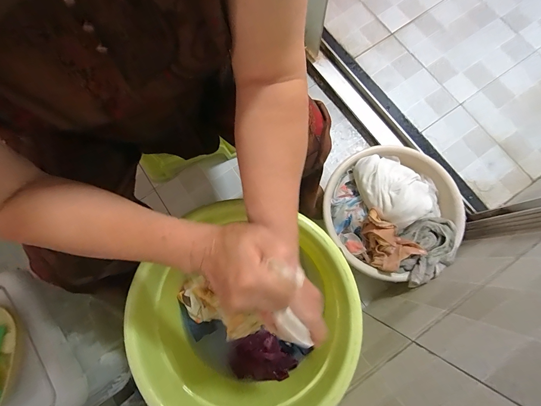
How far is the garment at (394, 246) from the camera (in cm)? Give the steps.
Edge pixels: (370, 209), (425, 254)
Actual size ≈ 15.9 cm
Apparent size = √((425 - 370)² + (254 - 209)²) = 71 px
Focal length ≈ 270 px
Depth = focal length · actual size / apparent size = 270 · 15.9 / 71 = 60.5 cm
